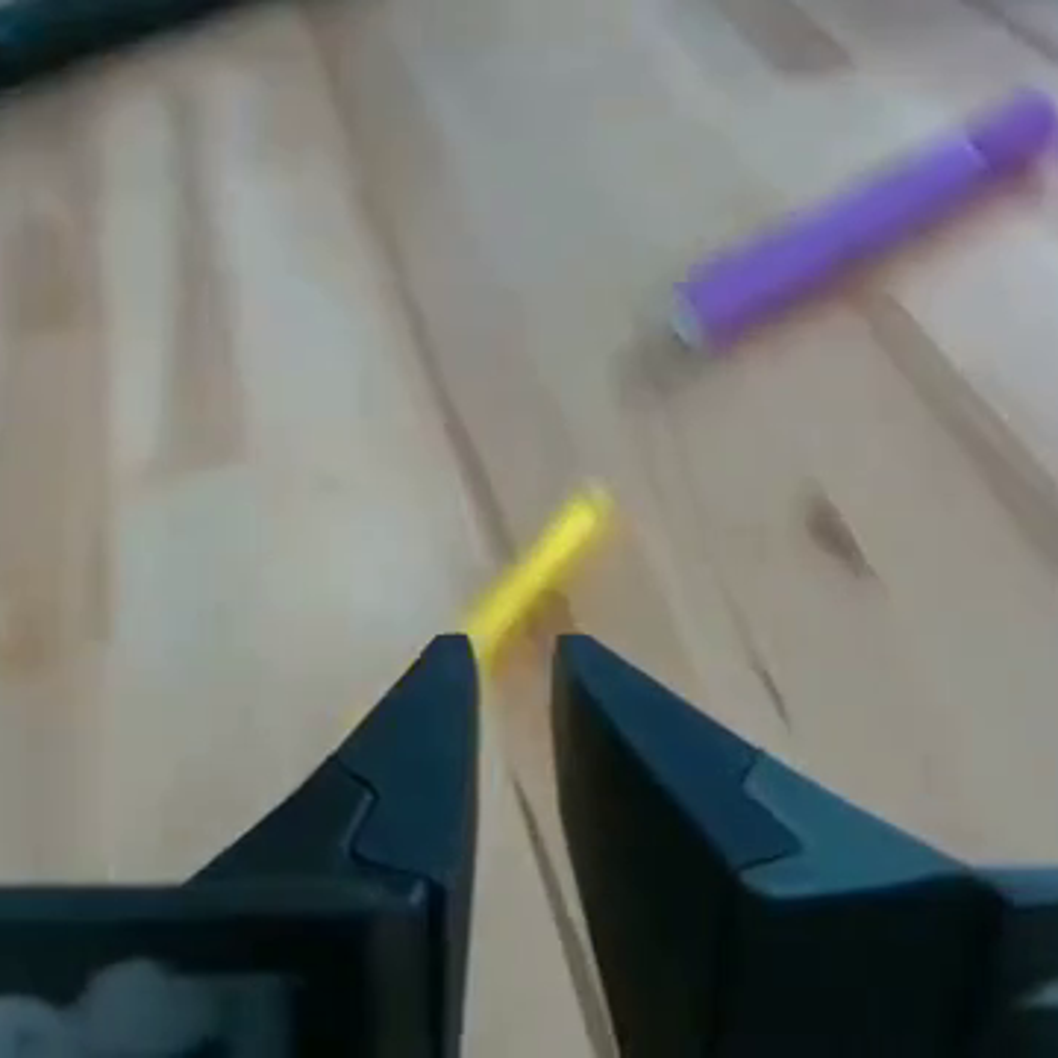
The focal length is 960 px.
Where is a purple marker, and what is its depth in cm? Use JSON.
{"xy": [768, 274], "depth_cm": 24.5}
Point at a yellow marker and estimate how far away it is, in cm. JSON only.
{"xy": [539, 574], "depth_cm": 22.2}
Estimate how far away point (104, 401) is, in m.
0.30
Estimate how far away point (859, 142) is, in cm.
28.9
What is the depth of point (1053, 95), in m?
0.28
